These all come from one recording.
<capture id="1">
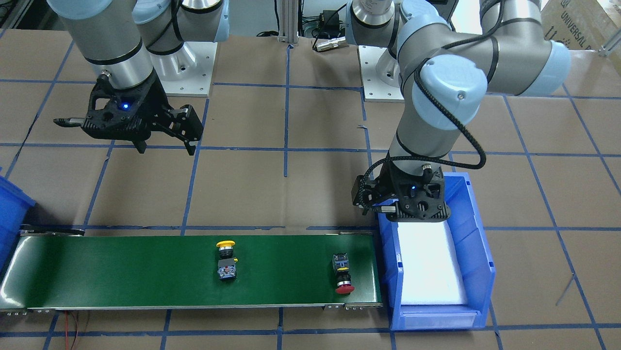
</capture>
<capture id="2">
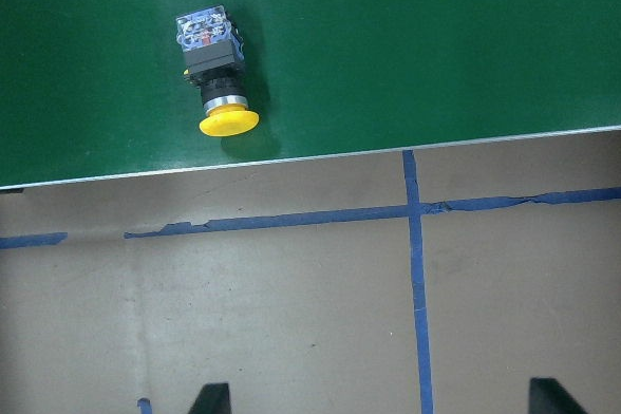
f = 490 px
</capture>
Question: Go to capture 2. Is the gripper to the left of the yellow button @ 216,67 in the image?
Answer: no

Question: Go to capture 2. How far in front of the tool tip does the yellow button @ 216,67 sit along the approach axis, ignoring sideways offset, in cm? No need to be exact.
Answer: About 17 centimetres.

